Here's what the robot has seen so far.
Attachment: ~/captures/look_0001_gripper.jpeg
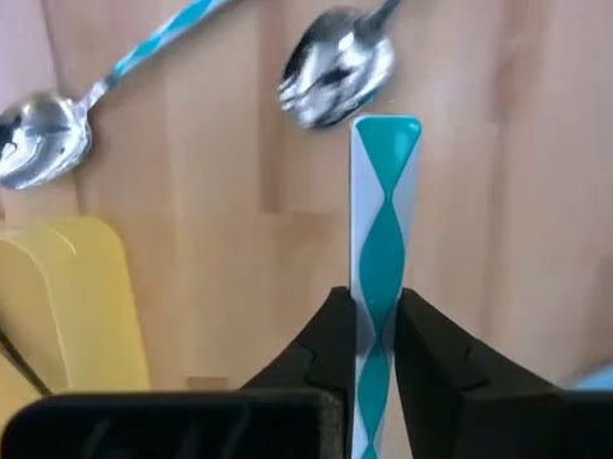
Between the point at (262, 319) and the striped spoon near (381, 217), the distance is 5.9 inches.
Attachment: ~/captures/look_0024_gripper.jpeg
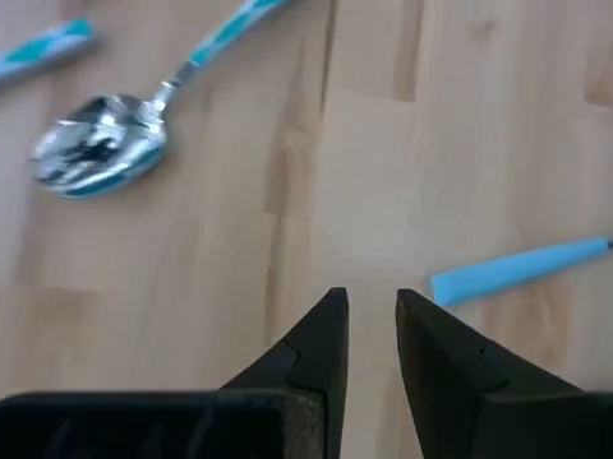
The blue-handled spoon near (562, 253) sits 7.4 inches from the camera.
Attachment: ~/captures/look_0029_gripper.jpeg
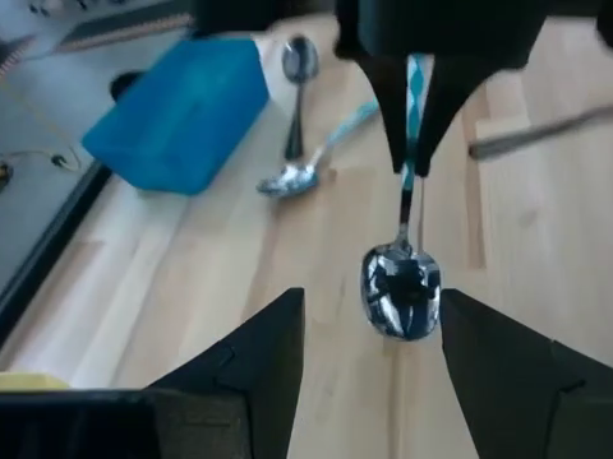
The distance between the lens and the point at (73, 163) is 91.3 inches.
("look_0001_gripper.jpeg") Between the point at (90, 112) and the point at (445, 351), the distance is 7.9 inches.
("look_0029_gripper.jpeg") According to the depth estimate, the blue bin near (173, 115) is 20.2 inches from the camera.
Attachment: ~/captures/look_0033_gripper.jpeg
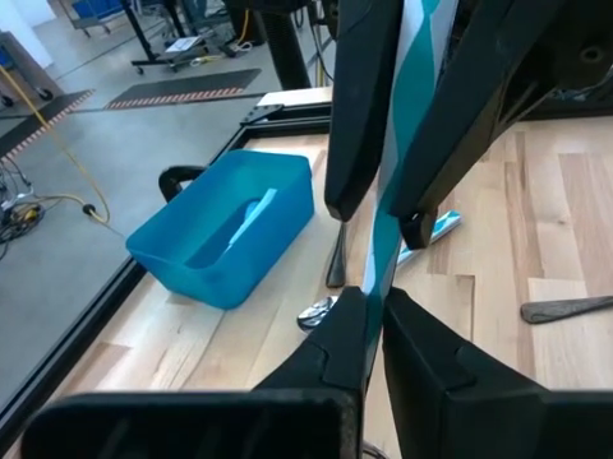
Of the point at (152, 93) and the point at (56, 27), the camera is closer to the point at (152, 93).
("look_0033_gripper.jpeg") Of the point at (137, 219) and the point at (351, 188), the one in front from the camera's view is the point at (351, 188).
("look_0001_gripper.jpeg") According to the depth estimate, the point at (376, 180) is 3.4 inches from the camera.
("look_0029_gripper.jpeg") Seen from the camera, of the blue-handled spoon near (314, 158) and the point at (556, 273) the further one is the blue-handled spoon near (314, 158).
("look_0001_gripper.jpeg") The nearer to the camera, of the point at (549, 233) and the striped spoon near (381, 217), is the striped spoon near (381, 217).
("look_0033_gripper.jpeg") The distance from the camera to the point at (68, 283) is 77.7 inches.
